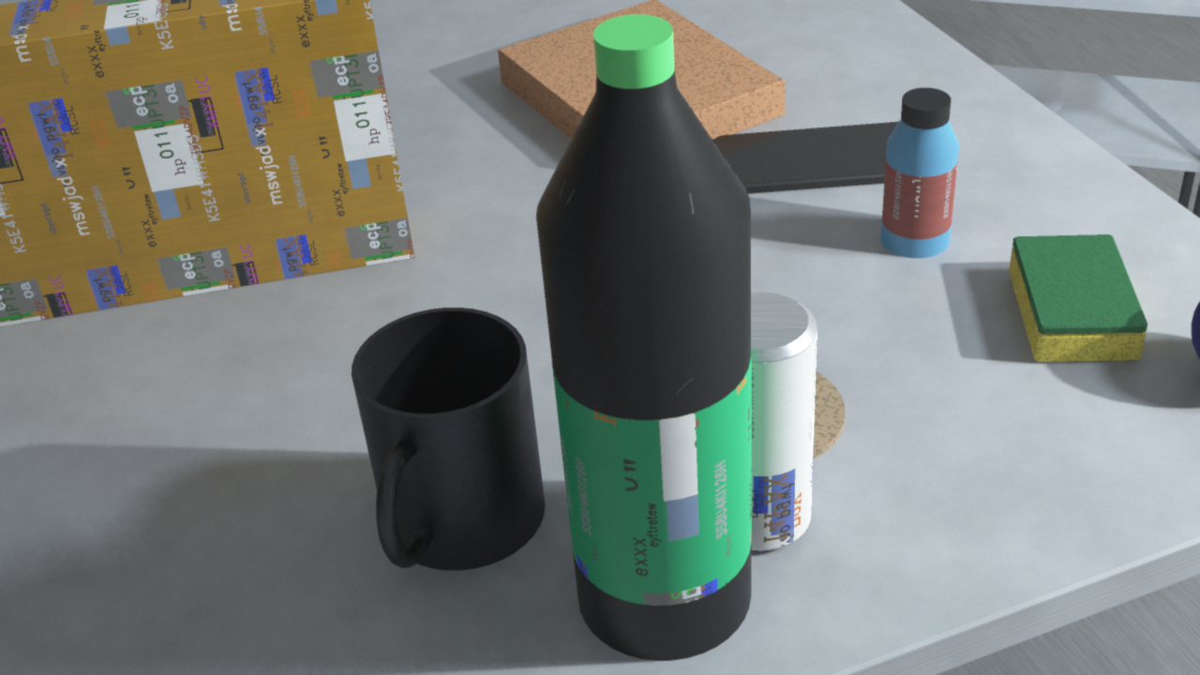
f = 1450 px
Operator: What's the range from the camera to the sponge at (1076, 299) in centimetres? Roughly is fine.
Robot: 86
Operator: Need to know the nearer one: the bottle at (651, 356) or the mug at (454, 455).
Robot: bottle
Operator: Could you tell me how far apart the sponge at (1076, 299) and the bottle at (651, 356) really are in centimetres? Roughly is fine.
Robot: 38
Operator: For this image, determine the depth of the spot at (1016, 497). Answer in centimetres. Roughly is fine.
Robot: 77
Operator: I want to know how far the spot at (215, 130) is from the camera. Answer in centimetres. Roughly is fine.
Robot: 90
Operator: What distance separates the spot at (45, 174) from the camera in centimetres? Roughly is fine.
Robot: 90
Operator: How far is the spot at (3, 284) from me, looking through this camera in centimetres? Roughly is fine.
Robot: 94
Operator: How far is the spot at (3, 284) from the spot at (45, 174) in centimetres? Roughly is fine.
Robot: 9
